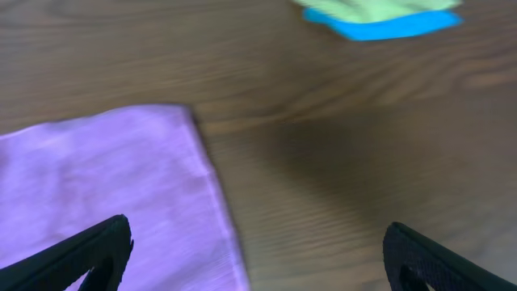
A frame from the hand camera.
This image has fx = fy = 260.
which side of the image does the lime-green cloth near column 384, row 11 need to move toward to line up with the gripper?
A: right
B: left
B

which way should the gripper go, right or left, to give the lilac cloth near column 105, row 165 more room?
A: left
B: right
B

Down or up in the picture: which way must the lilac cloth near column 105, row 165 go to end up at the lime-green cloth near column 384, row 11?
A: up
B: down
A

